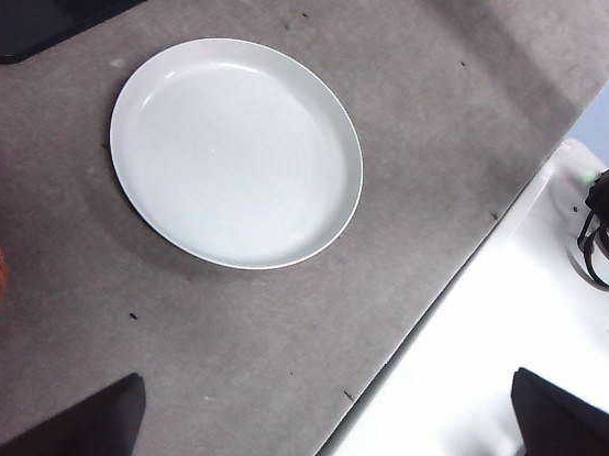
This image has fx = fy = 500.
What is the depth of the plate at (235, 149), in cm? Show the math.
Physical span ≈ 18.9 cm
Edge pixels: (111, 154), (361, 154)
Span in pixels = 361 - 111 = 250 px
Distance from the camera = focal length × physical span / span in pixels = 500 × 18.9 / 250 = 37.8 cm
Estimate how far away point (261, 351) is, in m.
0.35
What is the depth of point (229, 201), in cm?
36.9
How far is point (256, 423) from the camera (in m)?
0.34
